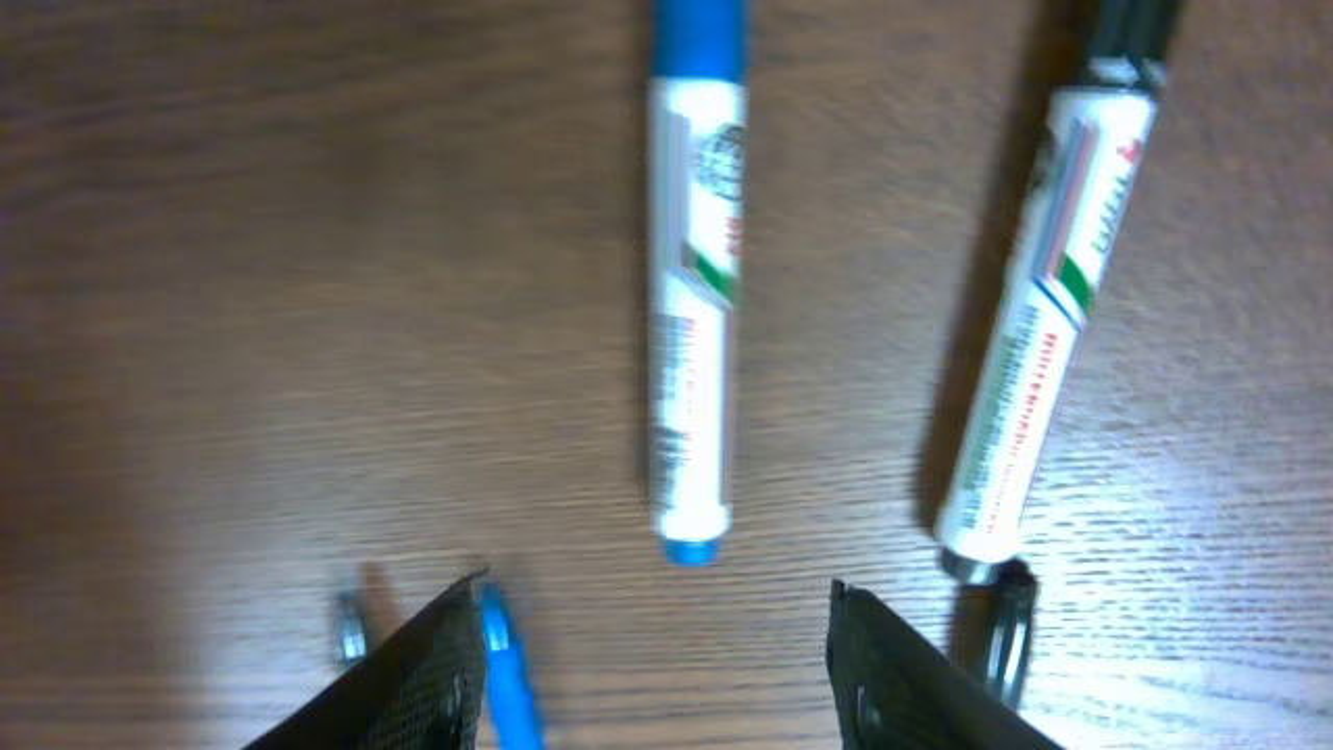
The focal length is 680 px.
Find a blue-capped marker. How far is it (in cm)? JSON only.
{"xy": [696, 92], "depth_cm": 12.0}
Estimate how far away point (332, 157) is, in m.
0.144
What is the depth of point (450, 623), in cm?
8.0
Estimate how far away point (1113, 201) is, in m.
0.121
